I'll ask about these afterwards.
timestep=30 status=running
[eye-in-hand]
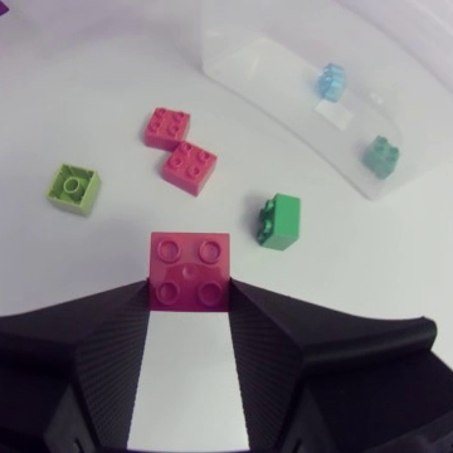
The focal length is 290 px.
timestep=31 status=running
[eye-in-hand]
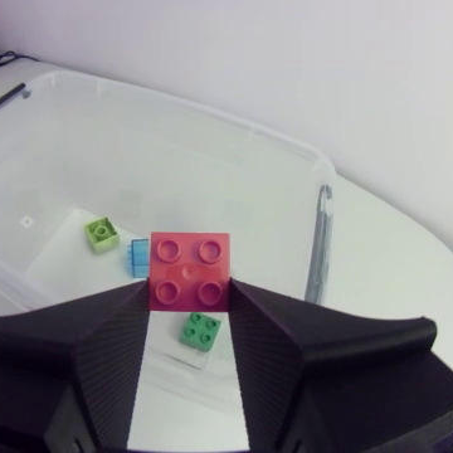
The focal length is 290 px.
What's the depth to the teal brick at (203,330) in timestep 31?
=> Approximately 260 mm.
